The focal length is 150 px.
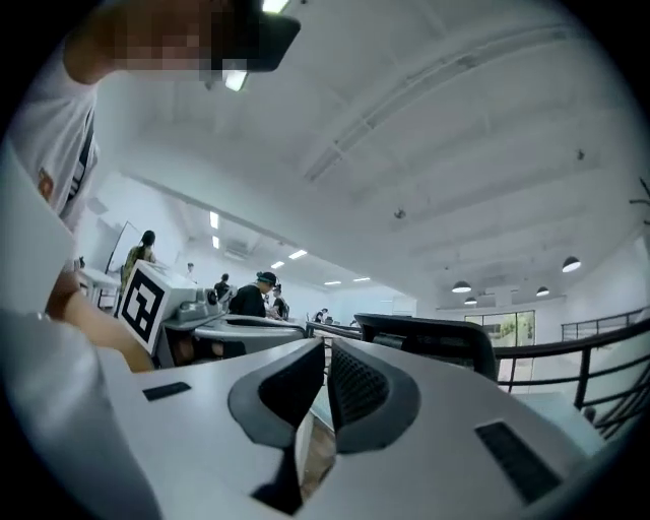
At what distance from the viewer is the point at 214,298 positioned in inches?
6.79

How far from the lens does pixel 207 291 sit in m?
0.162

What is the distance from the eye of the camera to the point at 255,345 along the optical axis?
0.371 ft
